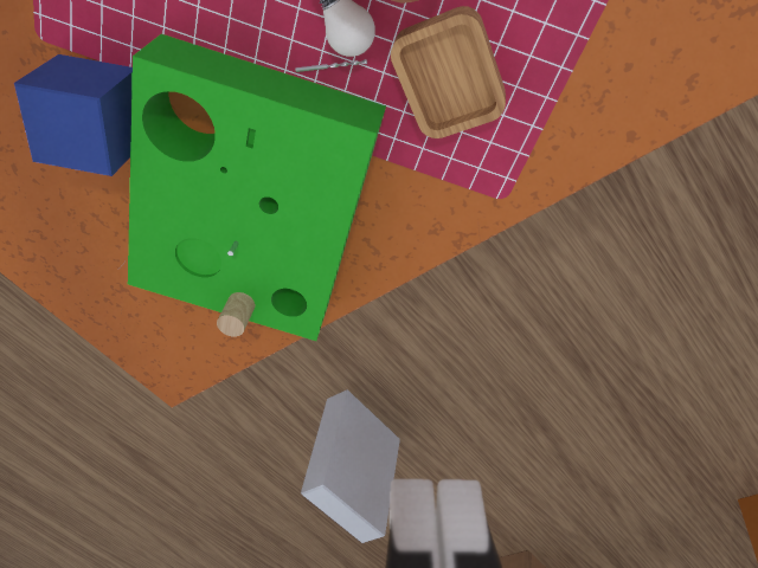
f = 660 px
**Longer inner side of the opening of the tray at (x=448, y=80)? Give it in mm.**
64 millimetres

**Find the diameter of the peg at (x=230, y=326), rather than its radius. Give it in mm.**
23 millimetres

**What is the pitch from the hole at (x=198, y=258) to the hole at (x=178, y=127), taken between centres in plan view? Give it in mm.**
116 millimetres

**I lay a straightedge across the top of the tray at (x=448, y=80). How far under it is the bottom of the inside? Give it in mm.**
12 millimetres

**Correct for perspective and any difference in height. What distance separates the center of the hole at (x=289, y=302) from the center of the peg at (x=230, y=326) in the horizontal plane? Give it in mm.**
42 millimetres

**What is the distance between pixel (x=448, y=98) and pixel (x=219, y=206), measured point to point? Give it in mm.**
190 millimetres

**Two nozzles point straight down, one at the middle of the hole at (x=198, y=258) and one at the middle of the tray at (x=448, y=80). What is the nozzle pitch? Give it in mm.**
244 millimetres

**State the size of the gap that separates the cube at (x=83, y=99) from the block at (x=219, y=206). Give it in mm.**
8 millimetres

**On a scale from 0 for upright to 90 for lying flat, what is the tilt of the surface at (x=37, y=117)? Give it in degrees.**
90°

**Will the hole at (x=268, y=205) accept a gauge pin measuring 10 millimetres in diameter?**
yes

